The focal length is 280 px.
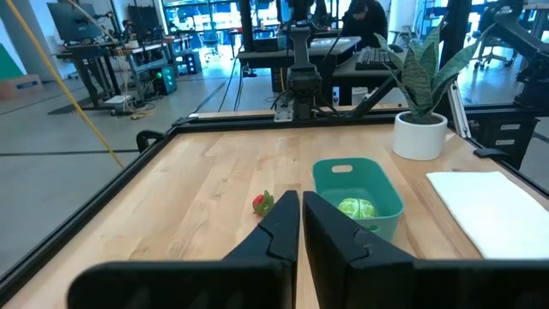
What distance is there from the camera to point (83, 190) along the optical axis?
2201 millimetres

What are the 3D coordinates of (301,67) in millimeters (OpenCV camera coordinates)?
(65, -236, 728)

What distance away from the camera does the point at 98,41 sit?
148.41 inches

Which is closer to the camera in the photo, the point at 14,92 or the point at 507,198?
the point at 507,198

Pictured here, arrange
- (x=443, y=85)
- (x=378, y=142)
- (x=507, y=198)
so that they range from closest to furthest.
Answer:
(x=507, y=198) < (x=443, y=85) < (x=378, y=142)

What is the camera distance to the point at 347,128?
0.74 m

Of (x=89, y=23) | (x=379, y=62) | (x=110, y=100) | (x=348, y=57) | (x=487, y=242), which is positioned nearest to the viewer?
(x=487, y=242)

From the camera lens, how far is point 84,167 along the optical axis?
255.2 centimetres

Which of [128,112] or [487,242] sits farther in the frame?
[128,112]

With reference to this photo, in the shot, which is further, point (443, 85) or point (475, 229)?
point (443, 85)

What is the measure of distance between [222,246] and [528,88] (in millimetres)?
862

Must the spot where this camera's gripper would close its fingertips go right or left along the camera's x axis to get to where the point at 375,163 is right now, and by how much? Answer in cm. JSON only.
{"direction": "right", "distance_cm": 14.4}

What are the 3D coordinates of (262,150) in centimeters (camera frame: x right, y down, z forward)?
(-3.3, -1.6, 65.4)

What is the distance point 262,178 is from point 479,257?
35.5cm

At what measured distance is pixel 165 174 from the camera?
1.914ft

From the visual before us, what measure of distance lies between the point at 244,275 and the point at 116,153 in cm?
314.3

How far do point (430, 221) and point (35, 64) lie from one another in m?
7.08

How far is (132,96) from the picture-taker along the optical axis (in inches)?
164.12

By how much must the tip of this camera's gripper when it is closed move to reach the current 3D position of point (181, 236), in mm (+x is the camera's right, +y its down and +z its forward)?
(-151, 98, 300)

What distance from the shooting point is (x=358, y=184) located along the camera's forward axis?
0.47 m

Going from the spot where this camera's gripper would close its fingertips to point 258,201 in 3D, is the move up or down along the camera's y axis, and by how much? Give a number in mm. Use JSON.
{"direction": "down", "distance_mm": 48}

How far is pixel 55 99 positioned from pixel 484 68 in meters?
7.17

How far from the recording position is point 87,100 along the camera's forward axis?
4.45 metres

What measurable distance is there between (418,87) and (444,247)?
0.29 m

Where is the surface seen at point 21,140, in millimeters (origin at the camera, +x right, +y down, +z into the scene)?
(-3098, -209, 3338)

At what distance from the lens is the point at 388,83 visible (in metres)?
0.70

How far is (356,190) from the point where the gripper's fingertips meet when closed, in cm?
38.0
